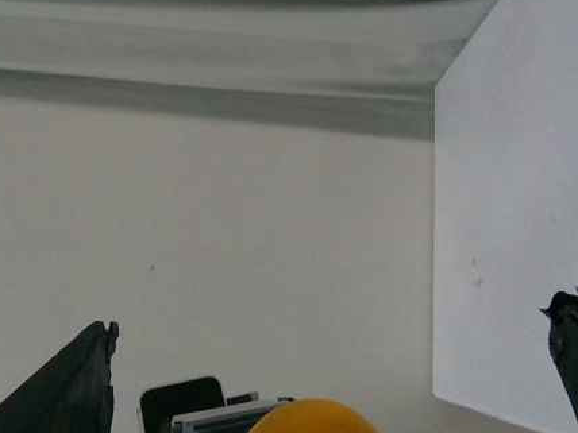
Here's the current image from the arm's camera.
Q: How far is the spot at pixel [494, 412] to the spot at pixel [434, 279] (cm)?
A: ~25cm
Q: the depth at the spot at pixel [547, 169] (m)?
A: ~0.52m
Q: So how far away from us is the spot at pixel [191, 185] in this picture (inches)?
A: ~32in
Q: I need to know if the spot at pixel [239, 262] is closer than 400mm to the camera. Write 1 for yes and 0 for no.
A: 0
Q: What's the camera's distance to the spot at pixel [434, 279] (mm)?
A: ~814mm
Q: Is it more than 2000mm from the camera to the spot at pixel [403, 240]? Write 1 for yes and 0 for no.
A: 0
